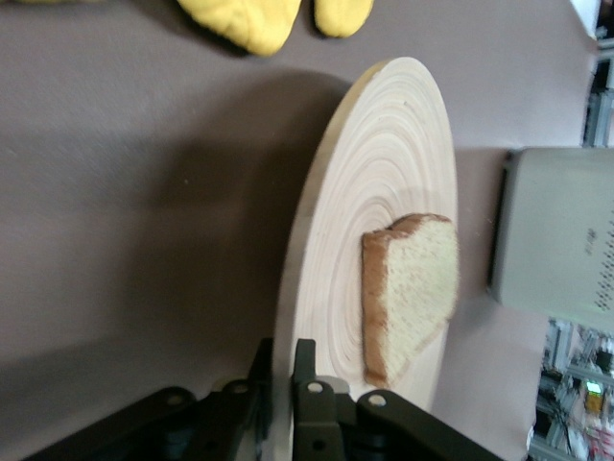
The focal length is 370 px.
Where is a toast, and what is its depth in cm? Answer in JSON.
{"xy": [413, 288], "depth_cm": 28.4}
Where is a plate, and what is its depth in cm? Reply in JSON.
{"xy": [383, 143], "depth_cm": 23.9}
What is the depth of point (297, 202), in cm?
23.4
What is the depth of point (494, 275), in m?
0.545
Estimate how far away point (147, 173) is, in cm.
16.2
